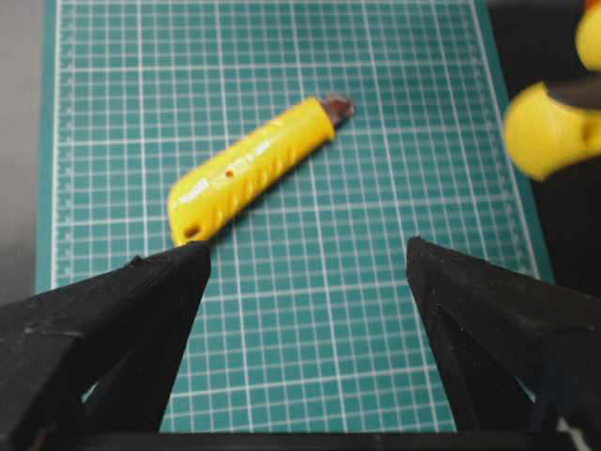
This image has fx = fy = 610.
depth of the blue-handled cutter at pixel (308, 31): not in view
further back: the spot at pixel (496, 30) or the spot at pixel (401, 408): the spot at pixel (496, 30)
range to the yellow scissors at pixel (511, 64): no yellow scissors in this image
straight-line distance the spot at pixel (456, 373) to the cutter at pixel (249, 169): 229 mm
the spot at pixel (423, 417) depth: 327 mm
